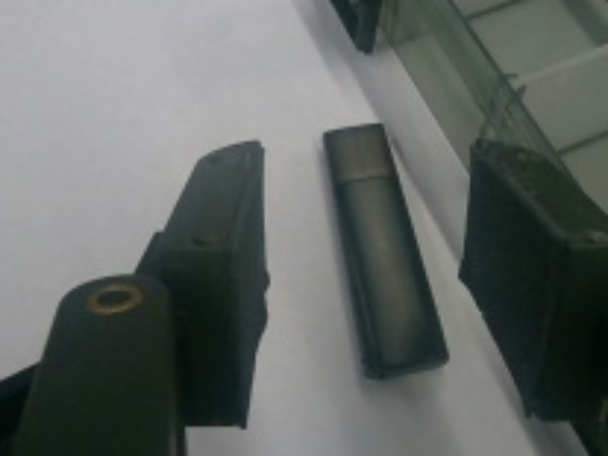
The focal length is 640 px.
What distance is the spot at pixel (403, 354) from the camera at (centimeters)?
13.3 cm.
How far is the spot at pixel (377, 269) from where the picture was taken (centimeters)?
14.1 cm.
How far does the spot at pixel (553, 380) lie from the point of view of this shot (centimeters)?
7.2 cm.
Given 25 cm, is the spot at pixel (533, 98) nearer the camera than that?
Yes.
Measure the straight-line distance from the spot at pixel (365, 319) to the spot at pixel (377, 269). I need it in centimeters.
1.1 cm.
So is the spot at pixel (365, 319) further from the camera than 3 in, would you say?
Yes.
